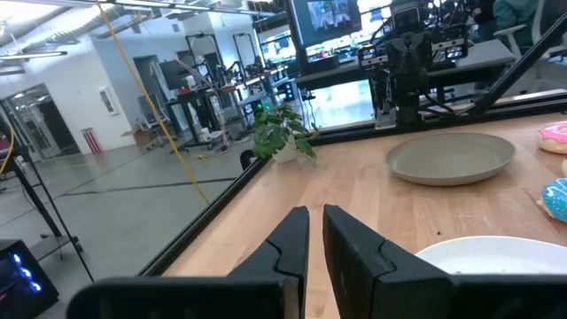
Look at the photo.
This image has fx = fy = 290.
The gripper needs to line up with the white plate at pixel x=479, y=253; what side-to-side move does that take in cm?
right: 19.0
Given the gripper's current pointing direction, how far ahead of the fingertips is the white plate at pixel x=479, y=253 in cm?
14.9
Would you say the end effector should go up or down, in its camera view, to point directly at the white plate at pixel x=479, y=253?
down
